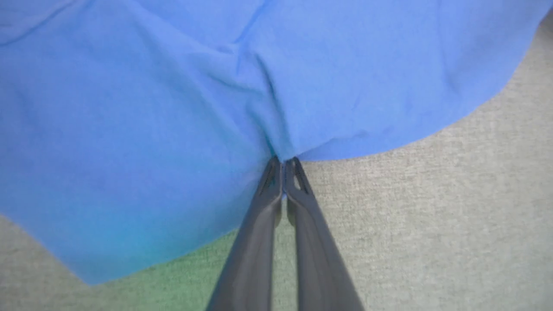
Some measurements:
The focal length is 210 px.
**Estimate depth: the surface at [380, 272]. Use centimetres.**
~11.0cm

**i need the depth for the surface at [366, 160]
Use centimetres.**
~10.8cm

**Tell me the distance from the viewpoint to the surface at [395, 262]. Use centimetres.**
~11.2cm

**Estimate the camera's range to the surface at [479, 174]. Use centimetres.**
~12.0cm

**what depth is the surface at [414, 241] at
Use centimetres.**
~11.3cm

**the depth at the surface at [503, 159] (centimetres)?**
~12.4cm

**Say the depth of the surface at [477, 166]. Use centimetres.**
~12.0cm

